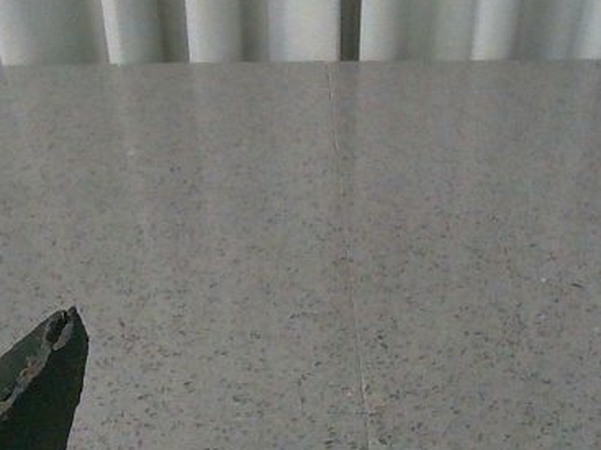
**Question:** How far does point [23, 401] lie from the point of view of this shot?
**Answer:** about 3.1 inches

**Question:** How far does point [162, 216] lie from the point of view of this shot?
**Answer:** about 16.7 inches

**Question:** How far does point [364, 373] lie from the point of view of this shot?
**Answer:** about 12.4 inches

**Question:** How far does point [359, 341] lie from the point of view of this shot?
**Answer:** about 13.1 inches

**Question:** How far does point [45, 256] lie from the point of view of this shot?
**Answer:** about 15.2 inches

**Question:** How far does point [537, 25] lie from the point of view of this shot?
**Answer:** about 26.8 inches

